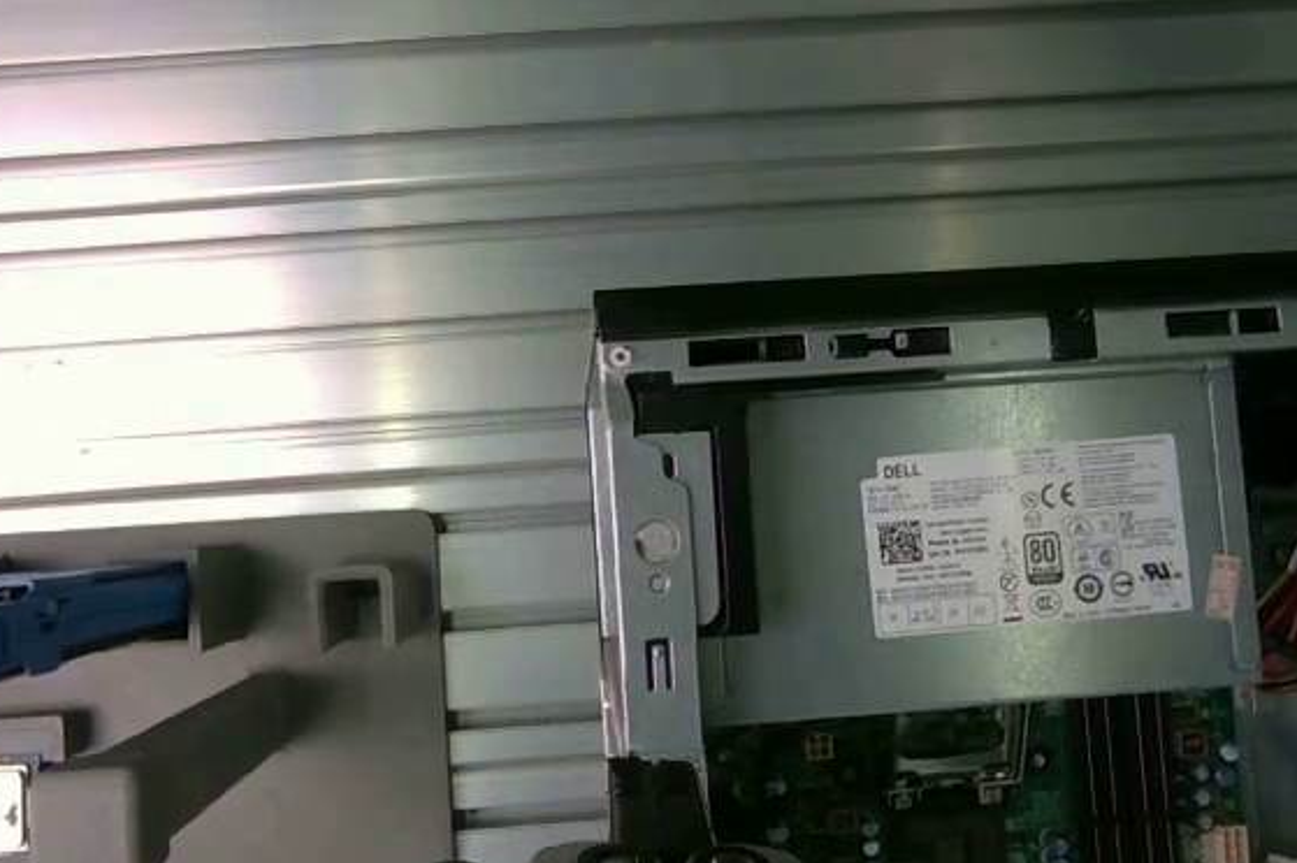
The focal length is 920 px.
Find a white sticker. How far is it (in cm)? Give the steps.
Pixel: (1047, 532)
Edge pixels: (868, 548), (1183, 521)
Apparent size = √((1183 − 868)² + (548 − 521)²) = 316 px
True size ≈ 7.7 cm
Distance from the camera = focal length × true size ÷ apparent size = 920 × 7.7 ÷ 316 = 22.4 cm
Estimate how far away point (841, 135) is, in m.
0.39
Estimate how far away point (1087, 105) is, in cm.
38.8
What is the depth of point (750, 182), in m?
0.38
